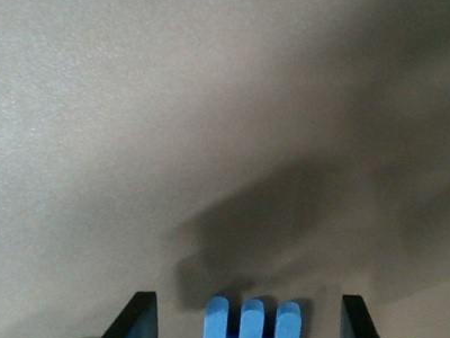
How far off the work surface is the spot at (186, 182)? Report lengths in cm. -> 0.0 centimetres
